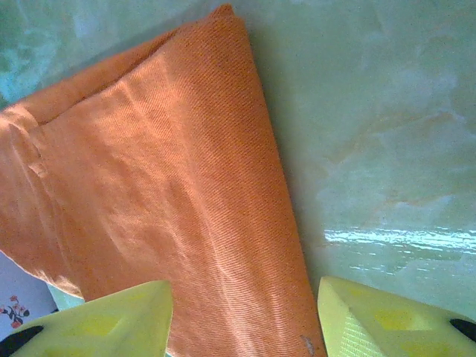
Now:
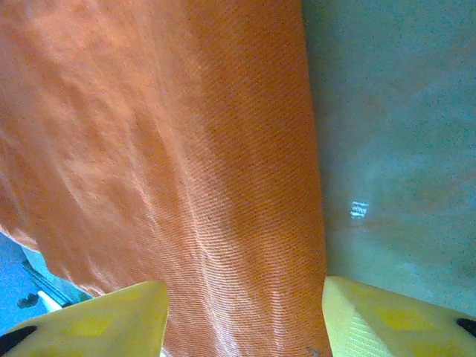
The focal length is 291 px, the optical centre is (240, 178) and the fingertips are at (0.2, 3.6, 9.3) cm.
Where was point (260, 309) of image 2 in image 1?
[265, 309]
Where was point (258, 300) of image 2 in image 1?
[263, 302]
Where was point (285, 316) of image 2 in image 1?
[282, 312]
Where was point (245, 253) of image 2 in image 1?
[250, 269]
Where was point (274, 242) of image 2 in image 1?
[268, 259]
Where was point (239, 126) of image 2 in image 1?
[243, 189]
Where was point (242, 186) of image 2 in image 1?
[244, 224]
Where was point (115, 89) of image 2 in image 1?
[154, 163]
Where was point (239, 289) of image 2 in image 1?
[249, 296]
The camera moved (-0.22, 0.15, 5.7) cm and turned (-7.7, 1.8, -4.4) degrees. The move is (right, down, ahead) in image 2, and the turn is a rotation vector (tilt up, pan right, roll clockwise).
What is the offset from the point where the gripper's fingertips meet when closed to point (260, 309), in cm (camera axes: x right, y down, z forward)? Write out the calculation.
Same point in image 1: (265, 309)
Lens distortion: small
Without the rotation = (265, 309) rotated by (7.7, -1.8, 4.4) degrees = (247, 265)
Shift in y = 265 - 309 = -44 px
Pixels from centre = 265 - 178 = 87 px
Depth = (focal length · move down - pixels from centre · move ahead) / shift = (291 · 0.15 - 87 · 5.7) / (-44) = (43.65 - 495.9) / (-44) = -452.25 / (-44) = 10.3 cm
Right of the camera = (x - centre x) · depth / focal length = (260 - 240) · 10.3 / 291 = 0.7 cm
Down from the camera = (y - centre y) · depth / focal length = (309 - 178) · 10.3 / 291 = 4.6 cm
Offset = (right, down, depth) - fingertips = (0.7, 4.6, 10.3) - (0.2, 3.6, 9.3) = (0.5, 1.0, 1.0) cm
Would the fingertips close on that exact spot? maybe
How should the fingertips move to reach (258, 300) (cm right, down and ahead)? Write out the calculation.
Same point in image 1: (263, 302)
Lens distortion: small
Without the rotation = (263, 302) rotated by (7.7, -1.8, 4.4) degrees = (245, 259)
Shift in y = 259 - 300 = -41 px
Pixels from centre = 259 - 178 = 81 px
Depth = (focal length · move down - pixels from centre · move ahead) / shift = (291 · 0.15 - 81 · 5.7) / (-41) = (43.65 - 461.7) / (-41) = -418.05 / (-41) = 10.2 cm
Right of the camera = (x - centre x) · depth / focal length = (258 - 240) · 10.2 / 291 = 0.6 cm
Down from the camera = (y - centre y) · depth / focal length = (300 - 178) · 10.2 / 291 = 4.3 cm
Offset = (right, down, depth) - fingertips = (0.6, 4.3, 10.2) - (0.2, 3.6, 9.3) = (0.4, 0.7, 0.9) cm
Would the fingertips close on that exact spot? maybe
